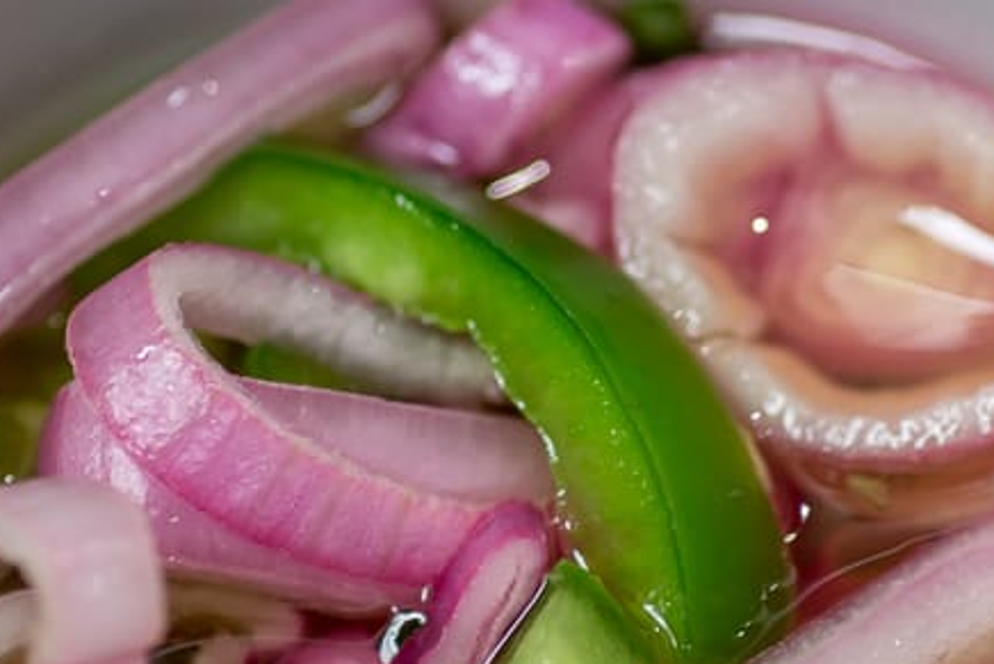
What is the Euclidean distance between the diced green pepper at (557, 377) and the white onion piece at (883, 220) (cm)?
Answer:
2.6
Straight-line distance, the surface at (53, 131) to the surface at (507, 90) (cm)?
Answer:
2.6
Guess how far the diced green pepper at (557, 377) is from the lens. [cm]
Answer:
14.5
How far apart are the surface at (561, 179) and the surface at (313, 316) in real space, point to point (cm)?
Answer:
2.1
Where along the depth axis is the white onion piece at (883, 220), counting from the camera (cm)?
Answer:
16.1
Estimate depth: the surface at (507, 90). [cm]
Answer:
16.3
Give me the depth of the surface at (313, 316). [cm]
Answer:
15.1
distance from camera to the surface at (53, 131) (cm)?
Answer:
16.2
